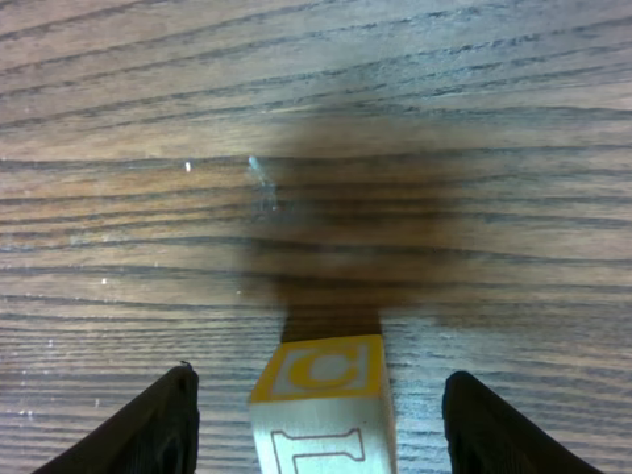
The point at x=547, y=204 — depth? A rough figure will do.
About 104 mm
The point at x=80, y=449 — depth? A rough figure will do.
About 63 mm
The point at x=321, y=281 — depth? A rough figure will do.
About 118 mm
